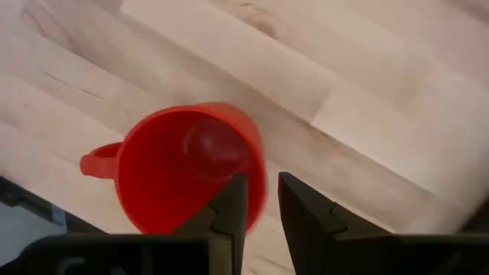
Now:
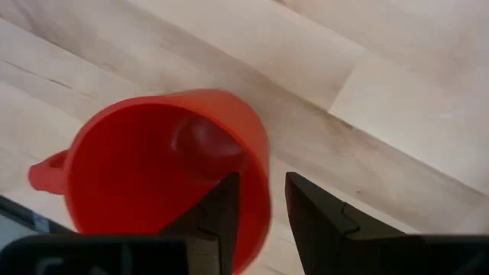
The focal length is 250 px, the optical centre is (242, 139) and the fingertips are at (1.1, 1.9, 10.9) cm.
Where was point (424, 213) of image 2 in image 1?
[387, 209]
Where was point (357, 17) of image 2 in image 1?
[332, 52]
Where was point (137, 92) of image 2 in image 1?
[154, 102]
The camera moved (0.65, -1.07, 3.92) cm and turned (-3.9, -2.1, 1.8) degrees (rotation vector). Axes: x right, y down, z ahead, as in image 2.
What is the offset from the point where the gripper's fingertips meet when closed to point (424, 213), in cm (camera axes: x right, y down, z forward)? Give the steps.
Same point in image 1: (387, 209)
Lens distortion: small
Corrected for the turn = (387, 209) rotated by (3.9, 2.1, -1.8) degrees = (399, 188)
Parallax in x = 399 - 424 = -25 px
Pixels from centre = 399 - 242 = 157 px
Depth = (focal length × move right - pixels from centre × move ahead) / parallax = (250 × 0.65 - 157 × 3.92) / (-25) = (162.5 - 615.44) / (-25) = -452.94 / (-25) = 18.1 cm
Right of the camera ≈ 13.4 cm
Down from the camera ≈ 5.4 cm
Offset = (right, down, depth) - fingertips = (13.4, 5.4, 18.1) - (1.1, 1.9, 10.9) = (12.3, 3.5, 7.2) cm
Would closing now pinch that exact spot? no
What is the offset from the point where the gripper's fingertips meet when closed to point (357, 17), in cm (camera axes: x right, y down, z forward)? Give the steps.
Same point in image 1: (332, 52)
Lens distortion: small, but there's too little parallax to triangulate reliably
Depth by eye ≈ 15.3 cm
Right of the camera ≈ 7.2 cm
Down from the camera ≈ -7.6 cm
Offset = (right, down, depth) - fingertips = (7.2, -7.6, 15.3) - (1.1, 1.9, 10.9) = (6.1, -9.5, 4.4) cm
Would closing now pinch that exact spot? no
